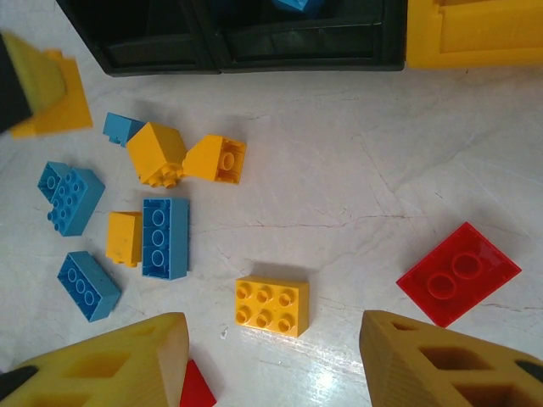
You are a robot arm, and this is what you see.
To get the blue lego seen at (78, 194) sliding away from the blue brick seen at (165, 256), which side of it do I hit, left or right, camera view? right
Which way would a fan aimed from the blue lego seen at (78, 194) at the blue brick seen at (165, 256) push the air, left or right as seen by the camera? right
